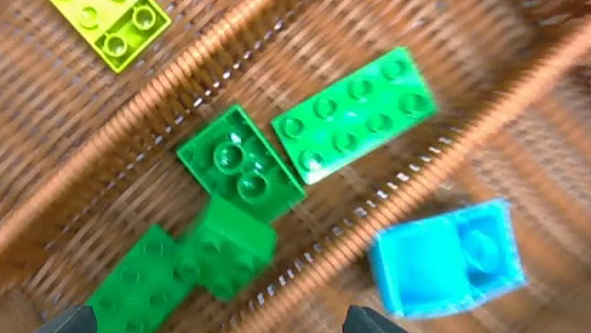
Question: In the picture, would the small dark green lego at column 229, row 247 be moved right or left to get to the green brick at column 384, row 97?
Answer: Right

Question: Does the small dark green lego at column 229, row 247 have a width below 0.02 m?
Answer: No

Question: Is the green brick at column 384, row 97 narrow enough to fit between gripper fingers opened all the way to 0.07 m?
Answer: Yes

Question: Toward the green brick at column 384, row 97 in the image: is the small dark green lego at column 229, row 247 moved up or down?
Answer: Up

